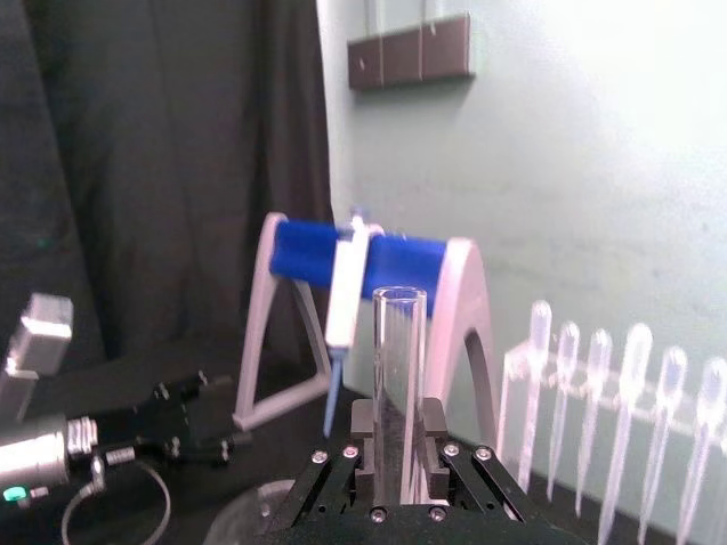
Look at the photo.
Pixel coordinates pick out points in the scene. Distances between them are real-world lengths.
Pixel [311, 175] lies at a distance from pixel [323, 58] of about 24.6 cm.
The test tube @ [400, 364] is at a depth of 14.0 cm.
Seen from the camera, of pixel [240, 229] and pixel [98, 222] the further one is pixel [240, 229].
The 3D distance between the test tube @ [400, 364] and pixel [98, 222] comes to 76.6 cm.
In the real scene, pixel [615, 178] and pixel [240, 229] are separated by 67.0 cm, point to point.
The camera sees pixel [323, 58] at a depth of 94.4 cm.
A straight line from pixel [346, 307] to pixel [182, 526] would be 27.1 cm long.
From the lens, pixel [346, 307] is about 44.1 cm away.
